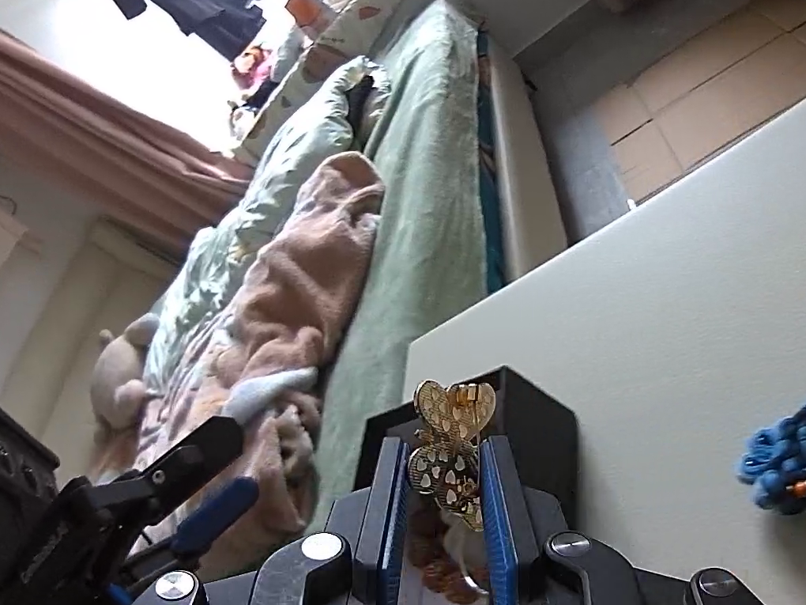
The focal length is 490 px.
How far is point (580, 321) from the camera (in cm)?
27.5
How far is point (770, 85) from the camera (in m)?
0.737
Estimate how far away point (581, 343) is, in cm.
26.6
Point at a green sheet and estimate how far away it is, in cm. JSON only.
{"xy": [425, 275], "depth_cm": 48.7}
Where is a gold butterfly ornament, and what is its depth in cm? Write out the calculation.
Position in the image: (442, 468)
Edge pixels: (443, 510), (456, 385)
Size in pixels = sqrt((456 - 443)**2 + (510 - 385)**2) = 126 px
Actual size ~ 3.3 cm
Depth = focal length * actual size / size in pixels = 490 * 3.3 / 126 = 12.8 cm
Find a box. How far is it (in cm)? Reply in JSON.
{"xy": [540, 429], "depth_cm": 21.5}
